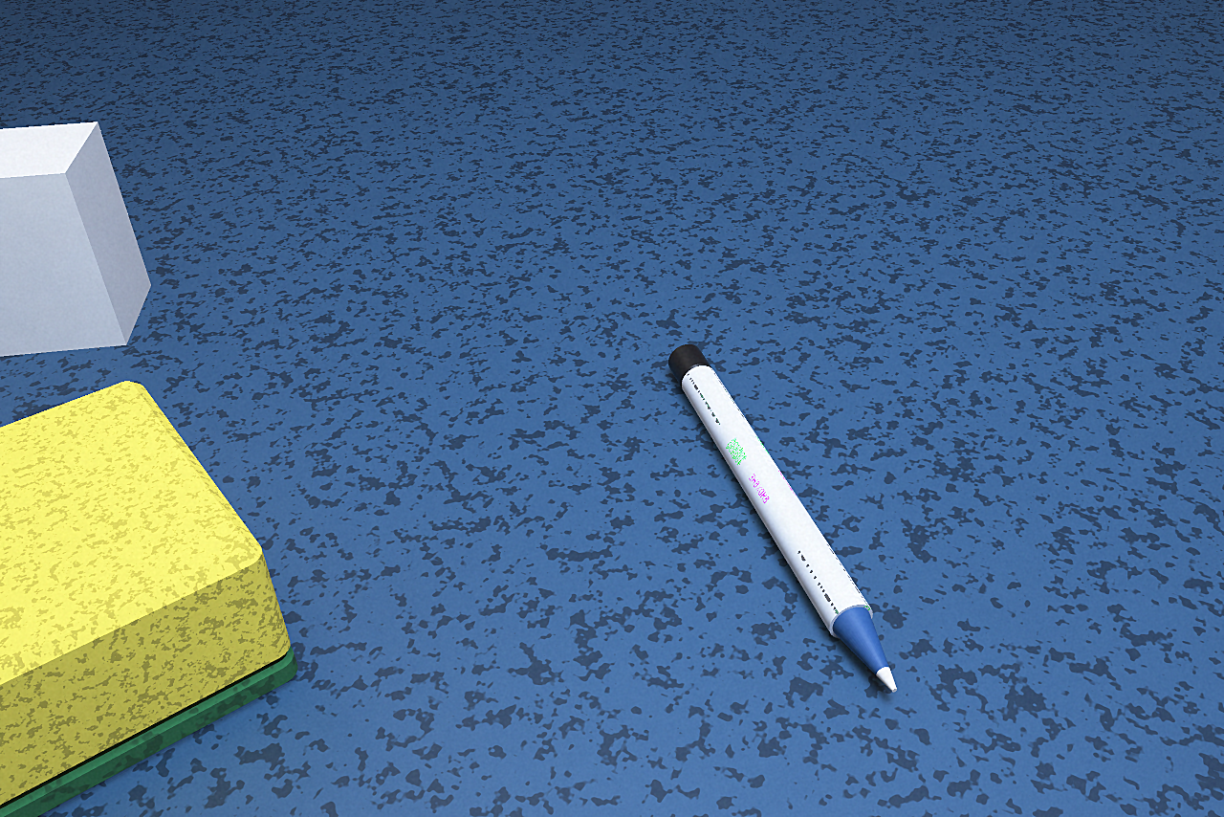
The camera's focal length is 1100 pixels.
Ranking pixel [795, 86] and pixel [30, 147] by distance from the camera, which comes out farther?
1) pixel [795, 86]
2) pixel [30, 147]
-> 1
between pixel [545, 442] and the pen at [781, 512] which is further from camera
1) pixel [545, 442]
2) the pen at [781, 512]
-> 1
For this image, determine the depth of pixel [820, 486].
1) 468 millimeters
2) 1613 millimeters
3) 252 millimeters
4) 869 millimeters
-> 3
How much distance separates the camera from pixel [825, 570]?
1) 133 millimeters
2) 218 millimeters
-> 2
